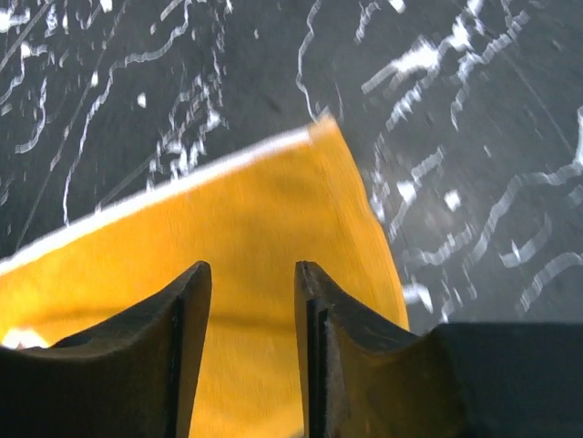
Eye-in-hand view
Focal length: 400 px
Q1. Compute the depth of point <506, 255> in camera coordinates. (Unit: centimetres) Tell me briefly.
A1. Around 18.6 cm.

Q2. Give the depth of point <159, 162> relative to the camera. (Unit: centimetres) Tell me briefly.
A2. Close to 19.4 cm.

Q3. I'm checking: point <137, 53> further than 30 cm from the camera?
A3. no

